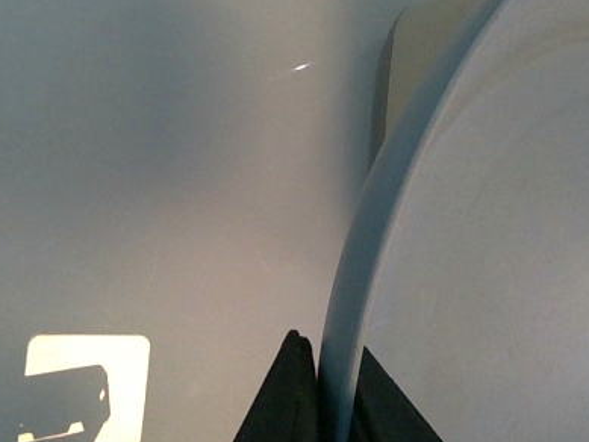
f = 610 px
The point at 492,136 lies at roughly thirteen centimetres from the camera.
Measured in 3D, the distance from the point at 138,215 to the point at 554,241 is twenty-nine centimetres.
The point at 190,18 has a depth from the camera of forty-one centimetres.
